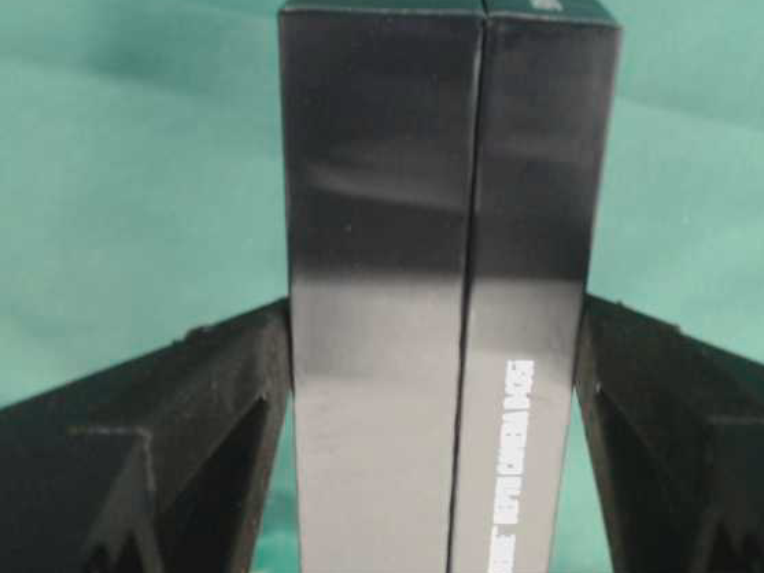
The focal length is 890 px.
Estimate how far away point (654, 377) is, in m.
0.106
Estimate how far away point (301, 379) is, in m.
0.142
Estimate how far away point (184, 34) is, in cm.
31.4
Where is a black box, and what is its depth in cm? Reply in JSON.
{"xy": [382, 28], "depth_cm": 11.1}
